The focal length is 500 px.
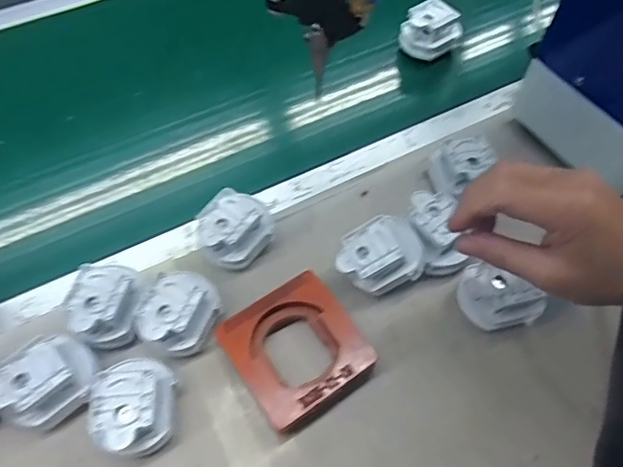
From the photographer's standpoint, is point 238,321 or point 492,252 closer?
point 492,252

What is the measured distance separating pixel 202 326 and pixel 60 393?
0.117 metres

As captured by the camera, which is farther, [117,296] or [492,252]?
[117,296]

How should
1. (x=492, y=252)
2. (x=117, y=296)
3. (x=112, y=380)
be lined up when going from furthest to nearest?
(x=117, y=296) > (x=112, y=380) > (x=492, y=252)

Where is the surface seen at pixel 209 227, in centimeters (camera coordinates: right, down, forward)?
(-9.0, -0.5, 43.9)

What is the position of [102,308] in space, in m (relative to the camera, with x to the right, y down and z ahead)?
(-0.167, 0.060, 0.396)

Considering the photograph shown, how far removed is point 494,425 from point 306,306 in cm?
18.3

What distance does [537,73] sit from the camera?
1.616ft

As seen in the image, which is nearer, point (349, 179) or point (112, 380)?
point (112, 380)

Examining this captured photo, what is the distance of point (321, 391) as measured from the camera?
1.263 ft

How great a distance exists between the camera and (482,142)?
48.3cm

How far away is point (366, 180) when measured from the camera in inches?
20.00

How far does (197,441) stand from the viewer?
0.389 m

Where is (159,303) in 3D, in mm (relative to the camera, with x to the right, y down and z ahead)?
(-122, 57, 400)

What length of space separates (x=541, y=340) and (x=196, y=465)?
302mm

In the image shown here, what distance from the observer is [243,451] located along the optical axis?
15.07 inches

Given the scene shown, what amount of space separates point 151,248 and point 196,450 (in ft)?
0.652

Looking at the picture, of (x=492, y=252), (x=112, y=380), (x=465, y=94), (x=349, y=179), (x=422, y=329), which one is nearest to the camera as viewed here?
(x=492, y=252)

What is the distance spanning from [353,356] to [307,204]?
0.561ft

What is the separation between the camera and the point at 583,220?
0.285 m

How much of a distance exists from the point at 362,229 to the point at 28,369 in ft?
0.931

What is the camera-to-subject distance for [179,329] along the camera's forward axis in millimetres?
389

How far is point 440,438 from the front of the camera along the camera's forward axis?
0.399m
